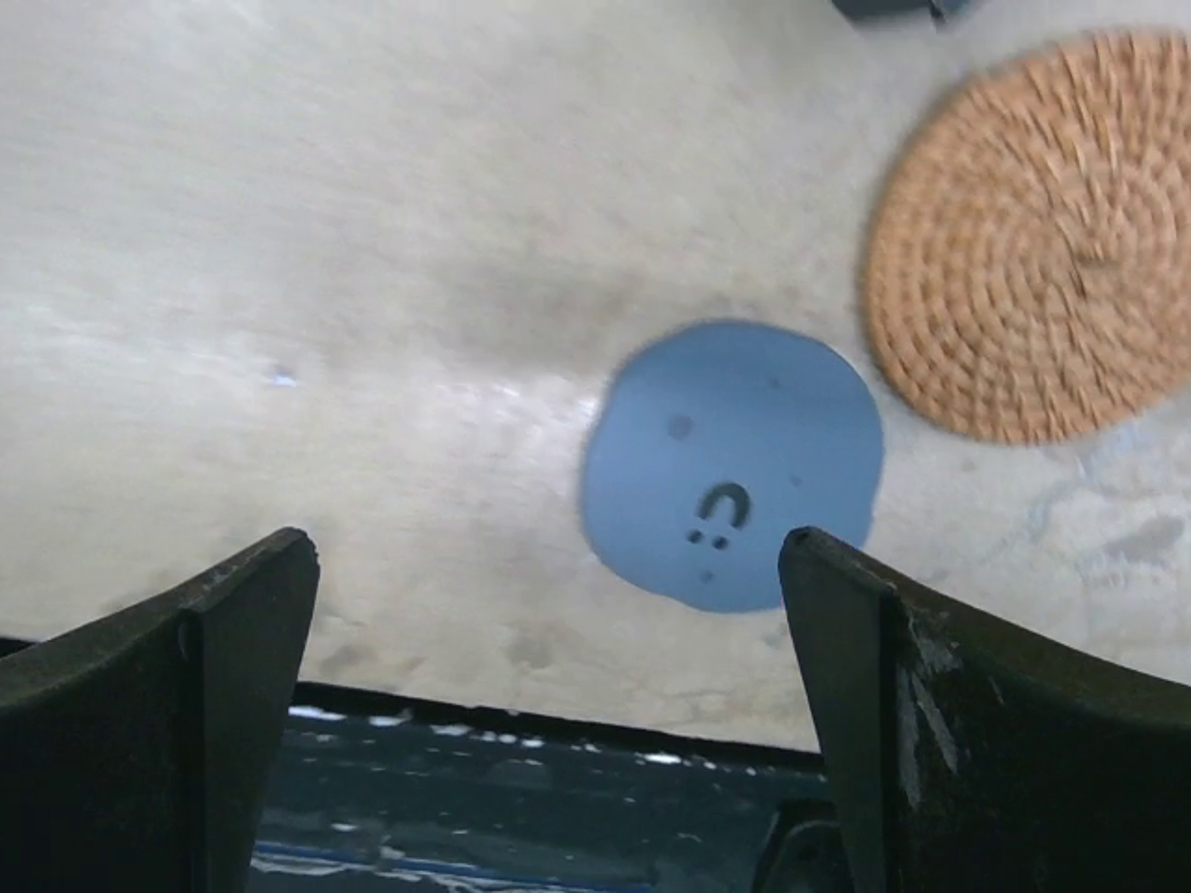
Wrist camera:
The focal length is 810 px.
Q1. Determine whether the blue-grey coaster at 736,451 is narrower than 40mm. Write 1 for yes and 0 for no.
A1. 0

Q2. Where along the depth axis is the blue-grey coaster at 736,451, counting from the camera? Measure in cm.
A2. 21.6cm

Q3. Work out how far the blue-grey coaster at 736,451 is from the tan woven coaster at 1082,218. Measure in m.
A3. 0.097m

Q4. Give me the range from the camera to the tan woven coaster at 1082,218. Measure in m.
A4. 0.188m

